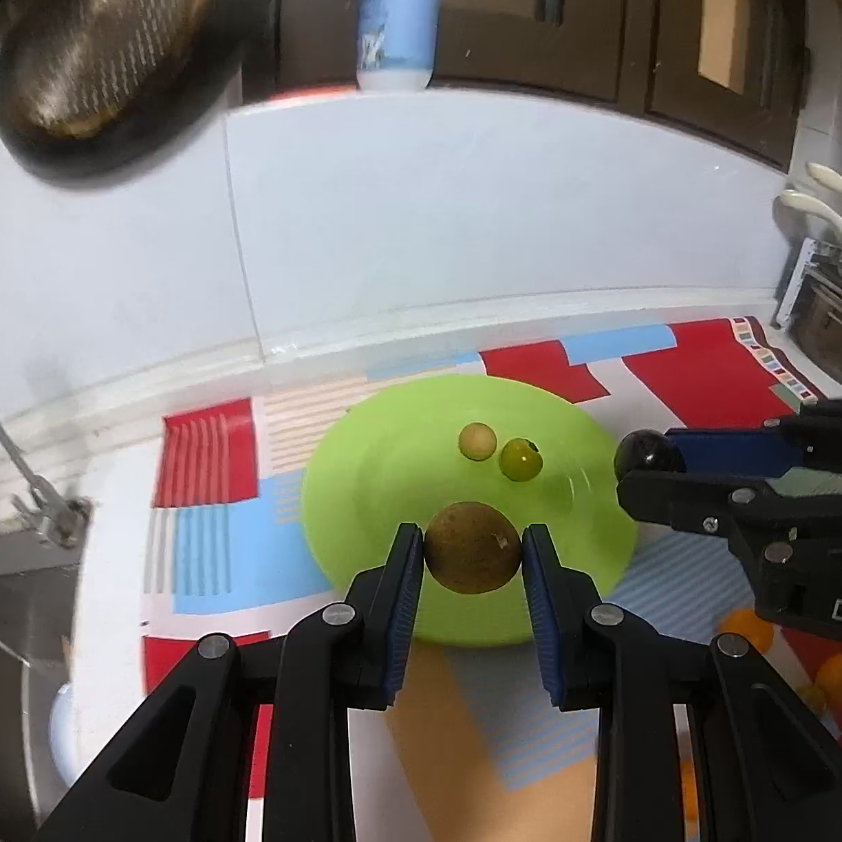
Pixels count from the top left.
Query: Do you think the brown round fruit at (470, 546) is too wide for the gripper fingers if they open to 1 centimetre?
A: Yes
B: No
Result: A
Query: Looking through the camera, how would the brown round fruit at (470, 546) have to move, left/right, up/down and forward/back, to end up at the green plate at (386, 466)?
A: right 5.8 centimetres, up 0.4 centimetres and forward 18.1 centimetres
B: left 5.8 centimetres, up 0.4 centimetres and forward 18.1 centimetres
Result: B
